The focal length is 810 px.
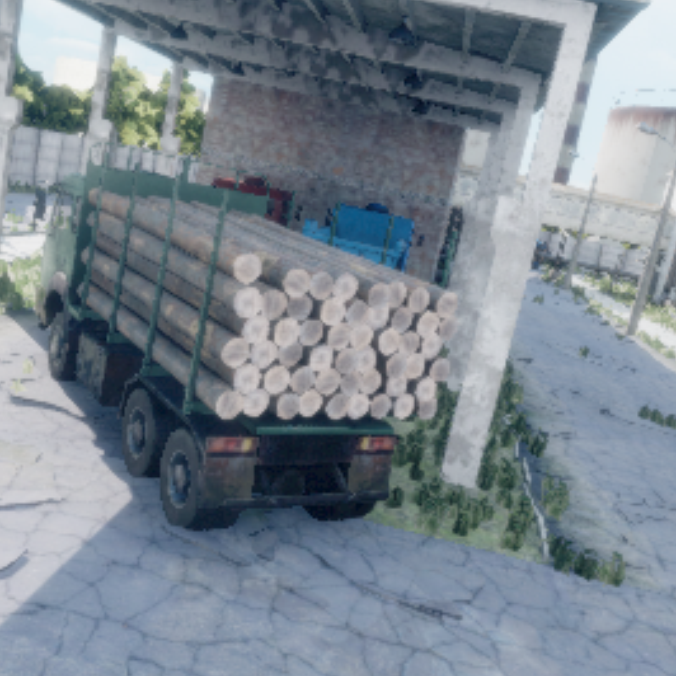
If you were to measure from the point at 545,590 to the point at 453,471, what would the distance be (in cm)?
351

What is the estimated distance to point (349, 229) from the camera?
94.5 feet

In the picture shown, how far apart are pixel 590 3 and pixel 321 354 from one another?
729cm

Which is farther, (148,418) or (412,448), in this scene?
(412,448)

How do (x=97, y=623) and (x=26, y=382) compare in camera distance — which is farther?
(x=26, y=382)

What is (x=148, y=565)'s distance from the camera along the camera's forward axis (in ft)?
29.9

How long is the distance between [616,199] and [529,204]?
6095 cm

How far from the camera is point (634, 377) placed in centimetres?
2883

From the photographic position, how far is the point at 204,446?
959 centimetres

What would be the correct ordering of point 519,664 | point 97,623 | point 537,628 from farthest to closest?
point 537,628 > point 519,664 > point 97,623

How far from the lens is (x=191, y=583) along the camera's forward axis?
895cm

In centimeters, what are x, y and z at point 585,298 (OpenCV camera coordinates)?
(1718, -273, 5621)

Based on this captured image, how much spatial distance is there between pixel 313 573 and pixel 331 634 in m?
1.27

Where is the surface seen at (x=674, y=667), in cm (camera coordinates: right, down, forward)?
(388, 379, 934)

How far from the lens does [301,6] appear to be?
2005cm

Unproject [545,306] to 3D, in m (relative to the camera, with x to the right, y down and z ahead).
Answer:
(11.99, -1.84, 46.96)

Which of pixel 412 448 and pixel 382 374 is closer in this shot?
pixel 382 374

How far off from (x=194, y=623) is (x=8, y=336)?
35.5 feet

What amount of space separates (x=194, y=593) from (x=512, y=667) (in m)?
3.48

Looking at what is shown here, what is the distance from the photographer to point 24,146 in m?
48.4

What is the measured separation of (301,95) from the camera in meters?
33.4

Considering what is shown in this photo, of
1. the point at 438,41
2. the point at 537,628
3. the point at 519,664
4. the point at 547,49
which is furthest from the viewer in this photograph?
the point at 438,41

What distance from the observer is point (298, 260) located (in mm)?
9545
